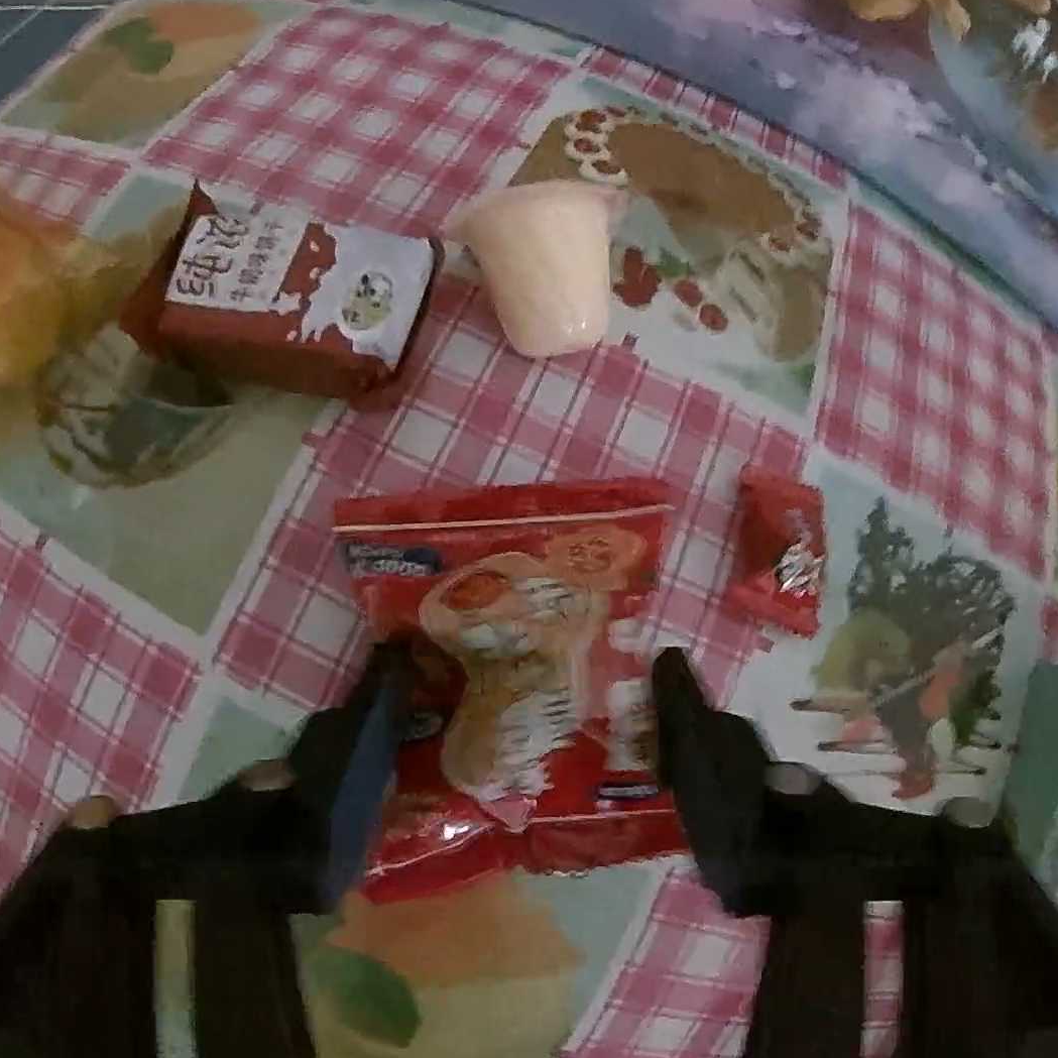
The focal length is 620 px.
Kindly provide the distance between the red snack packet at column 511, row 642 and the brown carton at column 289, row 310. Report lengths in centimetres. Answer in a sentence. The red snack packet and the brown carton sit about 9.2 cm from each other.
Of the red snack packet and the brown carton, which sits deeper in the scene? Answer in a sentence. Between the red snack packet and the brown carton, the object deeper in the scene is the brown carton.
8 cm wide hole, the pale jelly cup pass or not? Yes
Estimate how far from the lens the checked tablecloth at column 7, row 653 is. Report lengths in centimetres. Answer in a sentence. The checked tablecloth is at a depth of 12.2 cm.
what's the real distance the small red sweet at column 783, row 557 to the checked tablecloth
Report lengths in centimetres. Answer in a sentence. A straight line from the small red sweet to the checked tablecloth would be 21.1 cm long.
